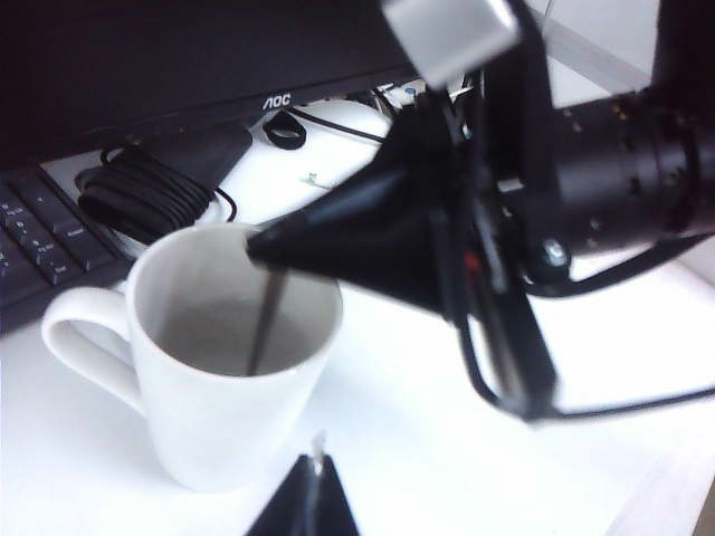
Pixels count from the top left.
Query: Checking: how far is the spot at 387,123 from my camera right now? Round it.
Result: ~57 cm.
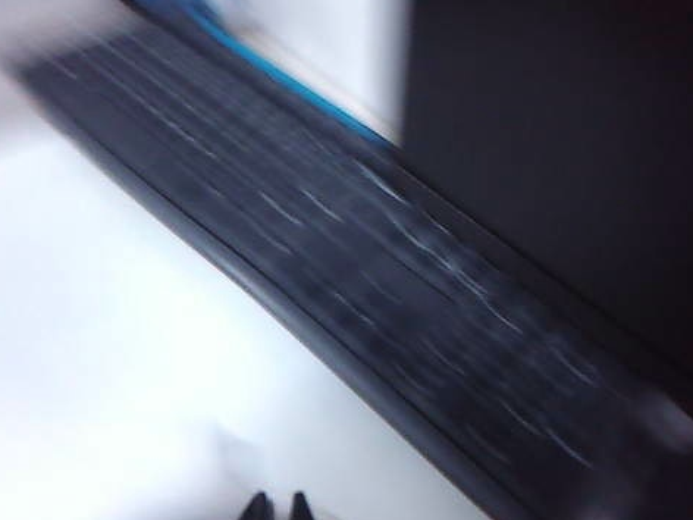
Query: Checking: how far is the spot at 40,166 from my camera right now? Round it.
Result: ~41 cm.
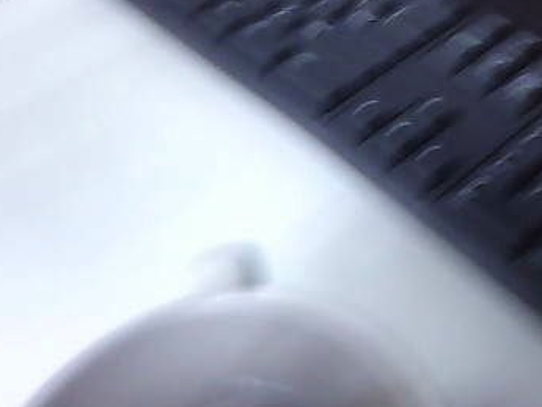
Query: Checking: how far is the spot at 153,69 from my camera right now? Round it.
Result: ~37 cm.
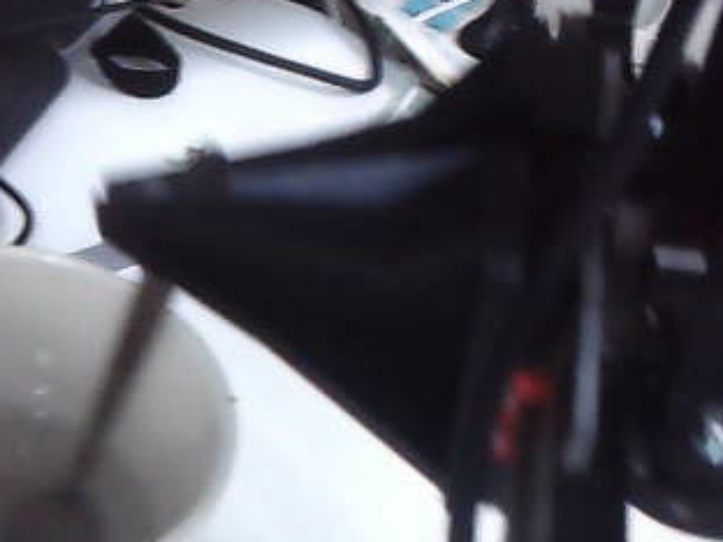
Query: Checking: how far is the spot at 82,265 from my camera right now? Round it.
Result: ~22 cm.
